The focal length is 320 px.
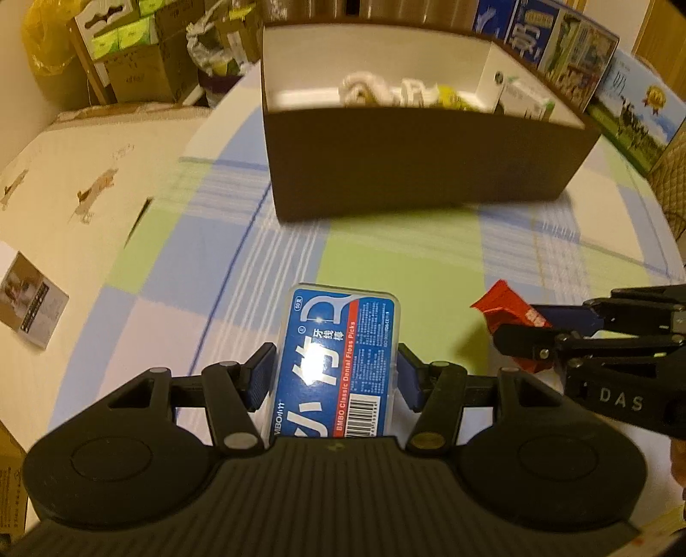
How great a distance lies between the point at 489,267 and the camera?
0.28 meters

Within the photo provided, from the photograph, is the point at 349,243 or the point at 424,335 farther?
the point at 349,243

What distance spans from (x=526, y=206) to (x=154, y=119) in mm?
1060

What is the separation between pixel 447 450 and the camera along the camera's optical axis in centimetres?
5.7

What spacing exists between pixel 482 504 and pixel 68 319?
28.97 inches

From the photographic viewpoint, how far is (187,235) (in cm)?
27.6

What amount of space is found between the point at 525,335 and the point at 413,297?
10.9 centimetres

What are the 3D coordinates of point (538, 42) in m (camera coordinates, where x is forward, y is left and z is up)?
(0.333, -0.325, 0.367)

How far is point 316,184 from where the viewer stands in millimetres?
251

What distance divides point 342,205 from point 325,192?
26mm

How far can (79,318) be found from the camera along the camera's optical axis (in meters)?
0.49

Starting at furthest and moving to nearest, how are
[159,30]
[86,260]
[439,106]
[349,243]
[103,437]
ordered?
1. [159,30]
2. [86,260]
3. [349,243]
4. [439,106]
5. [103,437]

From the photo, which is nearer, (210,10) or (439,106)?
(439,106)

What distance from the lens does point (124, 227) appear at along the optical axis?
613 mm

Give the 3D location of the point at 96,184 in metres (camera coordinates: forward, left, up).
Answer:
(0.690, 0.670, 0.244)

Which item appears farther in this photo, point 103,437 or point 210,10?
point 210,10

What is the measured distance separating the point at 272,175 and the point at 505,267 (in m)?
0.23

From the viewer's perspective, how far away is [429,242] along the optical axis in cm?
28.7

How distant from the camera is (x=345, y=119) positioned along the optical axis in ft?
0.65

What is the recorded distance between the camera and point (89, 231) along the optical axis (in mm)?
605

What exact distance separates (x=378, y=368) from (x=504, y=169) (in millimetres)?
242

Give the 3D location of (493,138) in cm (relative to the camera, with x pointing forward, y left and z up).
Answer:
(23.0, -13.4, 11.2)

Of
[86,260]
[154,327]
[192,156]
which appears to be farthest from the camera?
[86,260]
